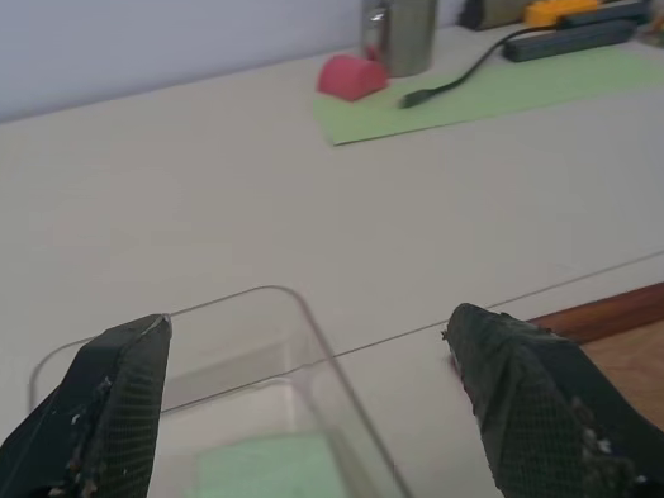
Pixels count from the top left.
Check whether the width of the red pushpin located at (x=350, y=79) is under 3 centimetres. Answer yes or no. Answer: No.
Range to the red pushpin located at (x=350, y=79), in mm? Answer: 451 millimetres.
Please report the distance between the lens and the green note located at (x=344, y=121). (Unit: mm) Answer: 428 millimetres.
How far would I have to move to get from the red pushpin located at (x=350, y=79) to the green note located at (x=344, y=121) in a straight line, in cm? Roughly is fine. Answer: 5 centimetres.
